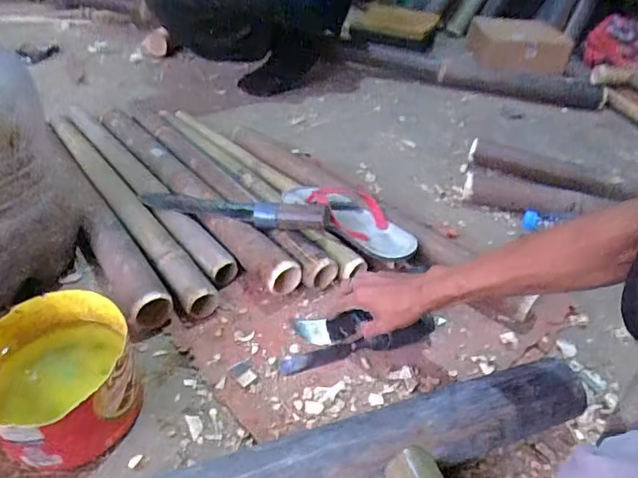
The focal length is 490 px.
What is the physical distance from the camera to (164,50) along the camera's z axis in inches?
59.69

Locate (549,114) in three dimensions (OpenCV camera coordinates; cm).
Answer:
(51.5, -27.8, 108.7)

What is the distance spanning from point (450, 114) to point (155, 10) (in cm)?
100.8

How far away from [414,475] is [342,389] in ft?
0.493

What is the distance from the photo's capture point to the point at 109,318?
0.543m

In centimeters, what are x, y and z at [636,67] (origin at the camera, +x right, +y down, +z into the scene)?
(76.3, -41.4, 116.9)

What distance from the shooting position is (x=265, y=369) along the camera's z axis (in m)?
0.585

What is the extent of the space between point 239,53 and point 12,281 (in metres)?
0.805

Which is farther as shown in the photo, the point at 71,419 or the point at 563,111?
the point at 563,111

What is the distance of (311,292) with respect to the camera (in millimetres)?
668

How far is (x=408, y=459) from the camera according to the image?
1.437 feet

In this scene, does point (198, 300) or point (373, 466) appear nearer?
point (373, 466)

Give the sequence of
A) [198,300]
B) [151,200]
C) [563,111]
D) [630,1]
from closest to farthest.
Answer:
1. [198,300]
2. [151,200]
3. [563,111]
4. [630,1]

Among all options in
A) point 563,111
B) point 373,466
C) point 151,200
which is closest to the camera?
point 373,466

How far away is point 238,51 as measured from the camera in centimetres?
117.9

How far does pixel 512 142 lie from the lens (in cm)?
100.6

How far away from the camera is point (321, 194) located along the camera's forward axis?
2.453ft

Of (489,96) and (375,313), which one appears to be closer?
(375,313)

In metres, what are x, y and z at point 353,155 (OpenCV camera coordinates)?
(0.069, -0.166, 0.965)

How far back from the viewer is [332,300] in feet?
2.174

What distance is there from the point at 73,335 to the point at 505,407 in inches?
18.66

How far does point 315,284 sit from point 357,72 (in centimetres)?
86.1

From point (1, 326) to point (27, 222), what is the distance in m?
0.136
